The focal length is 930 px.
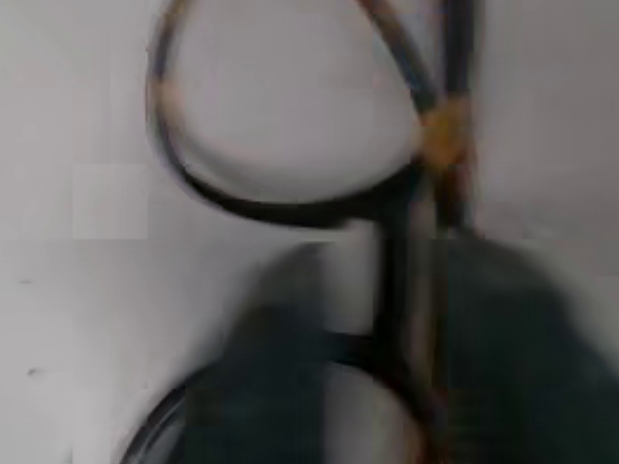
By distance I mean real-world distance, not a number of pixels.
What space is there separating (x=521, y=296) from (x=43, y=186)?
0.226ft

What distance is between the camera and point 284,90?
0.123 metres

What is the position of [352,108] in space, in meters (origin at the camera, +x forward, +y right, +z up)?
(0.121, 0.006, 0.016)

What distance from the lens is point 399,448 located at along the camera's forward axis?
100 mm

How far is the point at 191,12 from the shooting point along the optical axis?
126 millimetres

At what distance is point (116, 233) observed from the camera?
0.396 ft

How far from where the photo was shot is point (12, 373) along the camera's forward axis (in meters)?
0.117

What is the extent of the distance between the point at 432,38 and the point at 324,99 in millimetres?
16

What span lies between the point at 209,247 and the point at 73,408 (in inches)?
1.03

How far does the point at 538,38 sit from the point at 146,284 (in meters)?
0.060

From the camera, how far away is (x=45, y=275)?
0.394 feet

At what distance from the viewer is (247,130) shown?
122 mm

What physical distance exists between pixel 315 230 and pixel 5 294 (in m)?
0.041

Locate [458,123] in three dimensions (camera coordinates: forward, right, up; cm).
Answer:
(12.0, 1.9, 1.4)

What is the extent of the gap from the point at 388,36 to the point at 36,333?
0.060 metres

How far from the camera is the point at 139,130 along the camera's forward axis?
123 millimetres

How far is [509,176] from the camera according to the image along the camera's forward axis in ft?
0.384

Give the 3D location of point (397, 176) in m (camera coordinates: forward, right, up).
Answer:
(0.119, 0.011, 0.007)
